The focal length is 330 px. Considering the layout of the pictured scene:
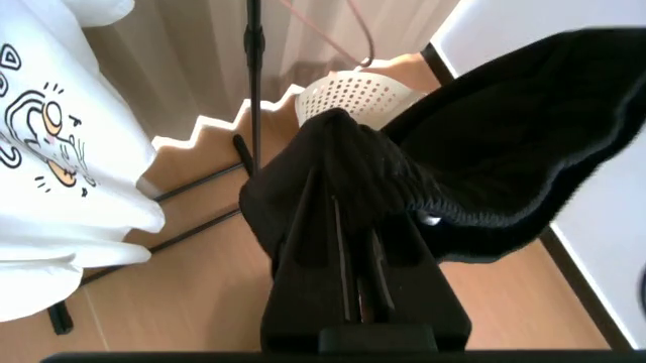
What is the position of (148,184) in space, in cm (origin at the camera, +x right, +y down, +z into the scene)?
(-63.6, 0.6, 121.8)

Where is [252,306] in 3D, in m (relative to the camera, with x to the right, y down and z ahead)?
(-0.246, 0.448, 1.196)

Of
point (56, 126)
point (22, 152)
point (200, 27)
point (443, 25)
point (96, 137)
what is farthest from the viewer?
point (443, 25)

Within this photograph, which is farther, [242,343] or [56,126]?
[242,343]

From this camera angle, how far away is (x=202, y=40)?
33.25 inches

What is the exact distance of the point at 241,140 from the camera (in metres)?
1.338

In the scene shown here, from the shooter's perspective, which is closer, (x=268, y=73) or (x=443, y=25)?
(x=268, y=73)

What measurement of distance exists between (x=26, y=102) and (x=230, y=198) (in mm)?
841

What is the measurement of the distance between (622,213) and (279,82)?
128.6 cm

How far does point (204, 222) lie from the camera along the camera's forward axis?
1225 millimetres

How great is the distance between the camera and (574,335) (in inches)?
54.61

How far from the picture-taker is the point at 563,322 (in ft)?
4.586

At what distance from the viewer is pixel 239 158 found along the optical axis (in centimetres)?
133.3

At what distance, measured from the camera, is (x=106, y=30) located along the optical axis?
641 millimetres

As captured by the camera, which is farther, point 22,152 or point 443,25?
point 443,25

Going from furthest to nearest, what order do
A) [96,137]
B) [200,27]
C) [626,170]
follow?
[626,170]
[200,27]
[96,137]

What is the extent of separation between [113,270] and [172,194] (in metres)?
0.321

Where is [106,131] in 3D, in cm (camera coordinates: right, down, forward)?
(-44.0, -10.4, 67.4)

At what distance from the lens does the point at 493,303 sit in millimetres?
1370

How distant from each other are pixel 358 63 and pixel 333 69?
0.509 ft

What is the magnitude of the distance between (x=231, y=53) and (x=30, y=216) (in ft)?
2.326

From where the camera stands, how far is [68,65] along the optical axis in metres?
0.522

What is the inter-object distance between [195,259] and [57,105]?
2.599 feet
